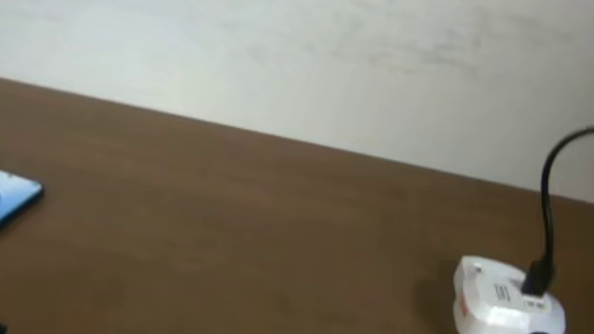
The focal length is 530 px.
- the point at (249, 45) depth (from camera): 0.597 m
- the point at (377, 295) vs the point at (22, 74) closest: the point at (377, 295)
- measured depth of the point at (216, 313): 0.395 m
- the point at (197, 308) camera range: 0.396 m
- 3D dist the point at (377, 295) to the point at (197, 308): 0.150 m
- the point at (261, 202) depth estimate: 0.527 m
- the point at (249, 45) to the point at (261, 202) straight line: 0.187 m
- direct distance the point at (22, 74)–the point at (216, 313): 0.441 m
